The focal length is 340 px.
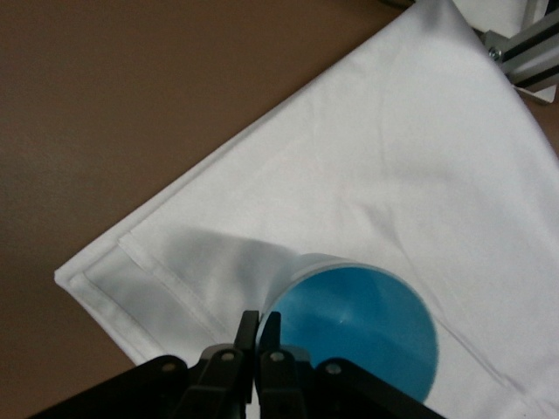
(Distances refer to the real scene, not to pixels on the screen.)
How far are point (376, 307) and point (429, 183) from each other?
143 mm

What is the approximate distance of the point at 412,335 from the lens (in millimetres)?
170

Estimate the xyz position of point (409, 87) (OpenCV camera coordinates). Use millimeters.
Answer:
(107, -106, 284)

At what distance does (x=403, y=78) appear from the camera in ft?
0.929

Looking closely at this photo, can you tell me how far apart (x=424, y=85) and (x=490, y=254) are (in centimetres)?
16.0

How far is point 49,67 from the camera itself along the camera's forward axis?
9.10 inches

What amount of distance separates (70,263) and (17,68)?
0.447ft

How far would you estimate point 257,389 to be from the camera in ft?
0.370

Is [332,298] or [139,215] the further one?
[139,215]

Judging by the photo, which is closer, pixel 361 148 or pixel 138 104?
pixel 138 104

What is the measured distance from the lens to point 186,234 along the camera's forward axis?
242 mm

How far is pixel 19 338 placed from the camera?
22.0cm

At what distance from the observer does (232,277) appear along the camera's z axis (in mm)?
248

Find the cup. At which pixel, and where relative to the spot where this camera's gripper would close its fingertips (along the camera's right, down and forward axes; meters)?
[358,331], offset (0.055, 0.008, 0.036)

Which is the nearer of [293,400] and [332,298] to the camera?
[293,400]

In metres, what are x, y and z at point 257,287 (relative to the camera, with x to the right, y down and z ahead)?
(-0.018, 0.055, 0.251)

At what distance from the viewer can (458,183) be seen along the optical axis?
0.294 m

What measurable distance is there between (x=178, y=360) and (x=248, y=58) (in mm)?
227
